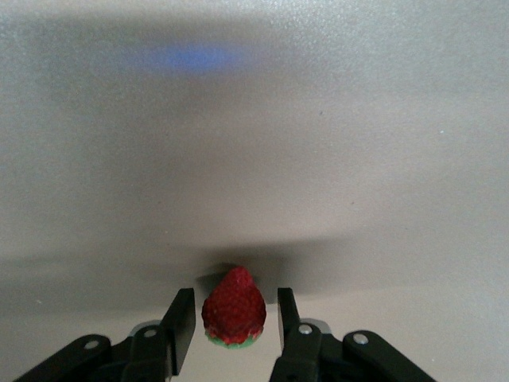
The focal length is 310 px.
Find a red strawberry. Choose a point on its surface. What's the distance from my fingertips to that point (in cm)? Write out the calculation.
Where the fingertips would meet: pixel (236, 304), depth ~ 16.4 cm
Red strawberry: pixel (234, 313), depth ~ 14.3 cm
Ahead = object depth - fingertip depth = 14.3 - 16.4 = -2.1 cm
Right of the fingertips ~ 0.0 cm
Down from the fingertips ~ -0.3 cm
Straight-line distance = sqrt(ahead**2 + right**2 + down**2) = sqrt((-2.1)**2 + 0.0**2 + (-0.3)**2) = 2.1 cm
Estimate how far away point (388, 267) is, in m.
0.165
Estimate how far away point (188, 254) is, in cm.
15.3
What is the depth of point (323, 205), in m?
0.145
